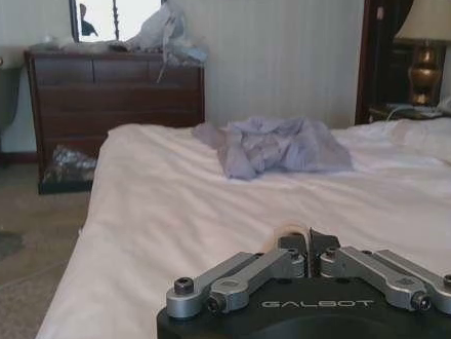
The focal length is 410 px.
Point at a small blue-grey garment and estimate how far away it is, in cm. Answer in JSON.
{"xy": [255, 145], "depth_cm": 114.0}
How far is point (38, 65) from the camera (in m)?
2.60
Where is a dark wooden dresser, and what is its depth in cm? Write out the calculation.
Location: (84, 93)
Opposite edges: (34, 119), (203, 100)
Size in the image = √((203 - 34)² + (119 - 100)²) = 170 px
Actual size ≈ 113.1 cm
Depth = focal length × actual size / size in the image = 410 × 113.1 / 170 = 272.8 cm
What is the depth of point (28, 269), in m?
1.71
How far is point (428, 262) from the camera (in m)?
0.69
